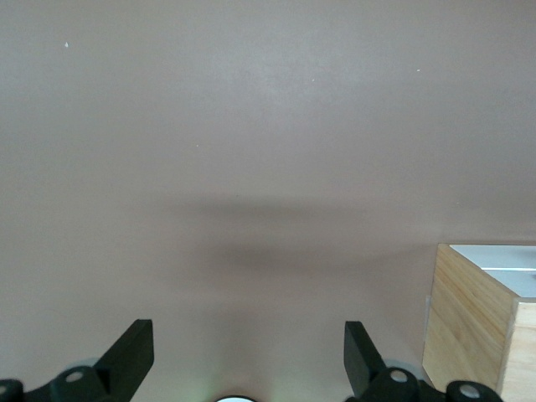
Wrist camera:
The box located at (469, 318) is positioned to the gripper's right.
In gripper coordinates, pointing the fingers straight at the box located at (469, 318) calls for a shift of 30.0 centimetres right and 13.1 centimetres down.
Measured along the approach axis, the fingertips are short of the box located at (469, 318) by 29.6 centimetres.
